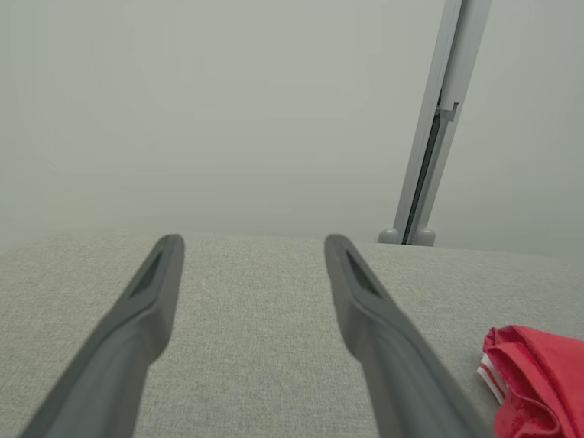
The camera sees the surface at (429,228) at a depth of 85.4 centimetres.
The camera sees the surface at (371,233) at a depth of 82.7 centimetres.
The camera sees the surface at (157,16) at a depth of 62.1 centimetres.
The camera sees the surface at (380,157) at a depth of 76.2 centimetres.
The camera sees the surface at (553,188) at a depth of 81.9 centimetres.
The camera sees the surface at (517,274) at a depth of 43.2 centimetres.
